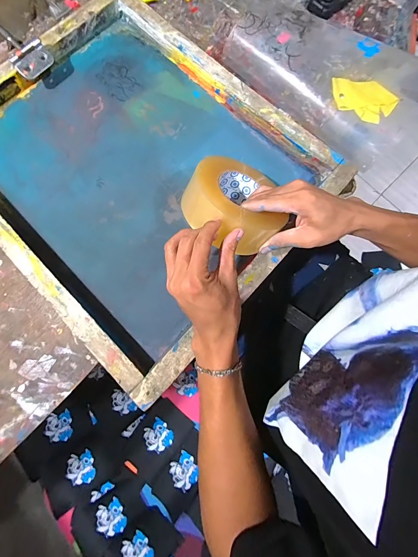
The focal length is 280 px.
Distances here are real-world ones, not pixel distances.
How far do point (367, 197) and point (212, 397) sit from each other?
108.2cm

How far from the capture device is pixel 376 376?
26.0 centimetres

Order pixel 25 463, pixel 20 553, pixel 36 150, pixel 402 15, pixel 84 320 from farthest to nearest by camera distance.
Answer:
1. pixel 25 463
2. pixel 20 553
3. pixel 402 15
4. pixel 36 150
5. pixel 84 320

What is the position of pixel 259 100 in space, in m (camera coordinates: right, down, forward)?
(0.084, -0.300, 0.425)

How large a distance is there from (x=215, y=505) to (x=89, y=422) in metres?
0.858

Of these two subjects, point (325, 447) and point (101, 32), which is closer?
point (325, 447)

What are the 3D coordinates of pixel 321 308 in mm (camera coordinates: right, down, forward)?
(178, 38, 479)

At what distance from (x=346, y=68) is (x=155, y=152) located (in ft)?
1.269

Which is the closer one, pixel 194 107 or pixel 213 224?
pixel 213 224

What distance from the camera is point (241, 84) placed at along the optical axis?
424 mm

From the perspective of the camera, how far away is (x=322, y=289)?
0.485 meters

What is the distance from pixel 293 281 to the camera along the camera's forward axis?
49.0 cm

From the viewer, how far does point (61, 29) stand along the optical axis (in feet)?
1.326

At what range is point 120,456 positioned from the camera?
3.328 ft

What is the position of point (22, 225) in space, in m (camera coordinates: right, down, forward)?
(-0.294, -0.087, 0.414)

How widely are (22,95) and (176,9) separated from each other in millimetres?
339

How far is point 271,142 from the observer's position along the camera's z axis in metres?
0.458

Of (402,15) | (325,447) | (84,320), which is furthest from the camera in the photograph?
(402,15)

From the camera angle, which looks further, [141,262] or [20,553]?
[20,553]

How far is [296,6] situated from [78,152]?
519mm

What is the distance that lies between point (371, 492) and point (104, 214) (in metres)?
0.421

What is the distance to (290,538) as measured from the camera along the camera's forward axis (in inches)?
11.65

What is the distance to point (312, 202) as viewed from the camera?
31.2 cm
